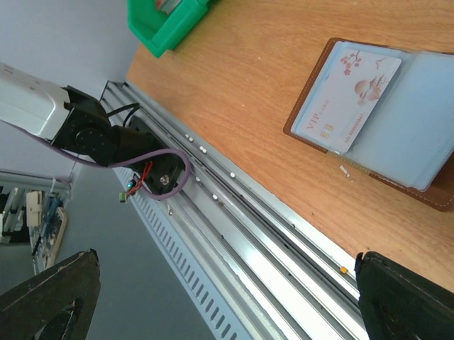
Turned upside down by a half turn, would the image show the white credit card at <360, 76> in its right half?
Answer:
No.
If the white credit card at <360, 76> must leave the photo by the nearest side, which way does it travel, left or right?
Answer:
Right.
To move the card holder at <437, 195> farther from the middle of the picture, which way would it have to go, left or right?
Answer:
Right.
